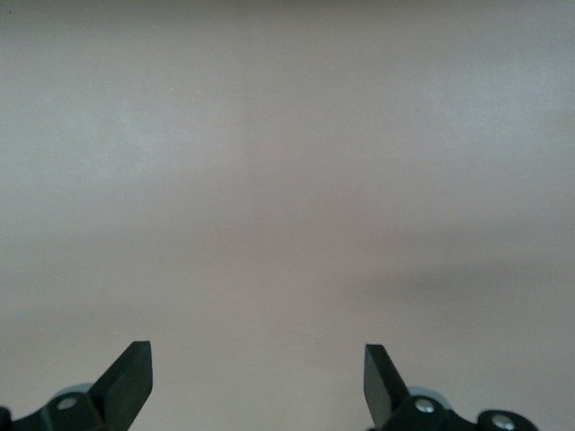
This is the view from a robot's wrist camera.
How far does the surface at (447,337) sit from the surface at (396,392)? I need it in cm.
58.8 cm

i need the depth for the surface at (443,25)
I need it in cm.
55.2 cm

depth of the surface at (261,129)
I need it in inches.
22.7 in

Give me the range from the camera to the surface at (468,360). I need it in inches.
24.8 in

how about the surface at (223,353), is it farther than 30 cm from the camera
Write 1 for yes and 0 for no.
1

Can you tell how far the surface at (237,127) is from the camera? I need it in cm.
57.6 cm

